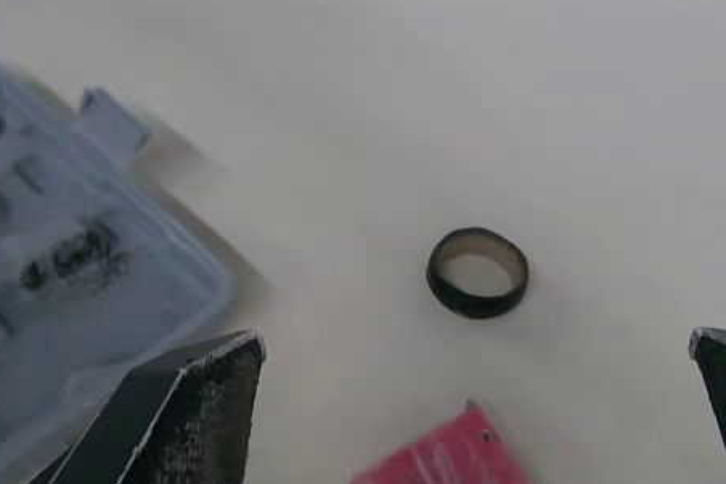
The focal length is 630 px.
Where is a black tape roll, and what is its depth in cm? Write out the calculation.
Location: (479, 242)
Endpoints: (443, 239), (512, 308)
Apparent span = sqrt((512 - 443)**2 + (308 - 239)**2) = 98 px
Physical span ~ 4.4 cm
Depth = focal length * physical span / apparent span = 630 * 4.4 / 98 = 28.3 cm
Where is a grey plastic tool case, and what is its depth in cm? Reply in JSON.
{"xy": [52, 277], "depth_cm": 24.3}
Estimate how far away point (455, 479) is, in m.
0.201
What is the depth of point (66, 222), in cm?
25.8
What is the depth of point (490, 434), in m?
0.212
